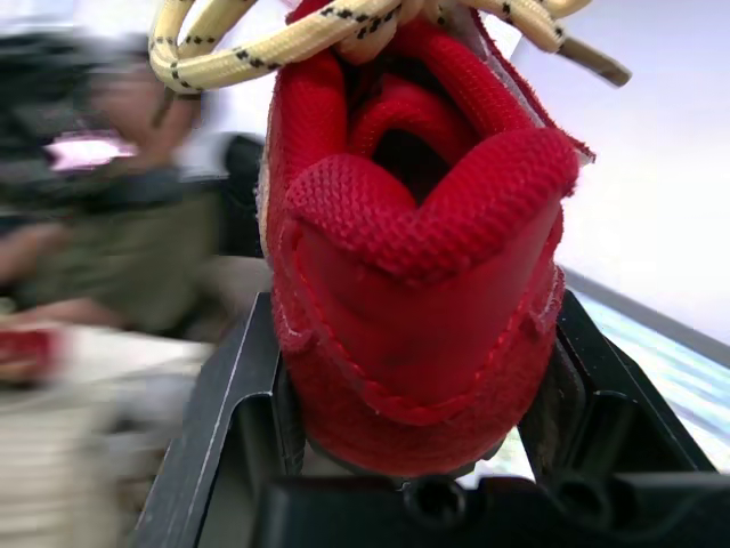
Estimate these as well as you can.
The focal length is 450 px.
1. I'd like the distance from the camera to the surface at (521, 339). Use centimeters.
6.1
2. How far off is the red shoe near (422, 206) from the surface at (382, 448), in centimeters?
3.6
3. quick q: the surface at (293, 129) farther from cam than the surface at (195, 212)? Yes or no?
no
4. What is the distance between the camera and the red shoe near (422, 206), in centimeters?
5.6
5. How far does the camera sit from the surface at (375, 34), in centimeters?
6.6
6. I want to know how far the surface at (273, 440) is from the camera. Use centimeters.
6.4
